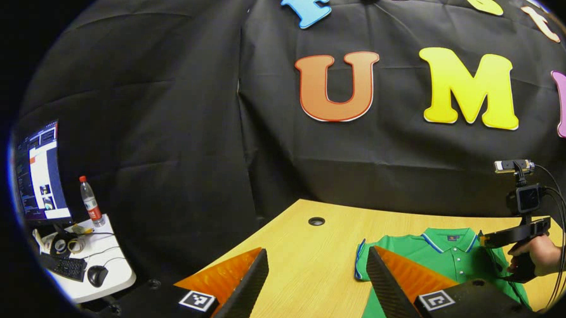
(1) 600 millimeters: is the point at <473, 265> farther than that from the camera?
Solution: Nope.
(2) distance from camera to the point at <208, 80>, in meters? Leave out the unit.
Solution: 0.678
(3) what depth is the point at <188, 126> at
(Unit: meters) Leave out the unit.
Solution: 0.651
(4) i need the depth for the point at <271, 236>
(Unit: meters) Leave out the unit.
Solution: 0.536
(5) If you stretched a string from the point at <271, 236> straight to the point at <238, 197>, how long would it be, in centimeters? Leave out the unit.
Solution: 32.6
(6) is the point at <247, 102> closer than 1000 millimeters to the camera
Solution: Yep.
